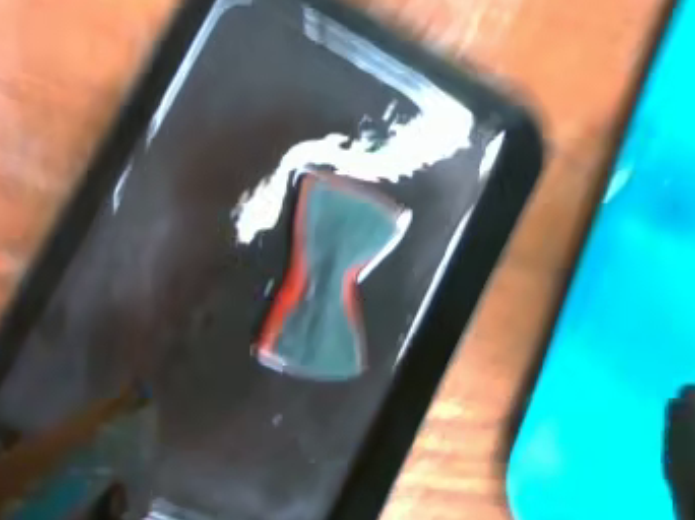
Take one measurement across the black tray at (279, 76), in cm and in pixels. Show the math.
Physical size ≈ 19.9 cm
Edge pixels: (67, 204), (423, 409)
Size in pixels = √((423 - 67)² + (409 - 204)²) = 411 px
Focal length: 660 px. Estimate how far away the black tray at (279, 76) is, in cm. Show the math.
Depth = focal length · physical size / size in pixels = 660 · 19.9 / 411 = 32.0 cm
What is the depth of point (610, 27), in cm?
38.5
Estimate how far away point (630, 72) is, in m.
0.388
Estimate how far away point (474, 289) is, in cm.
34.4
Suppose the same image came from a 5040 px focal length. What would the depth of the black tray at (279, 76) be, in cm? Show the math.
Depth = focal length · physical size / size in pixels = 5040 · 19.9 / 411 = 244.0 cm
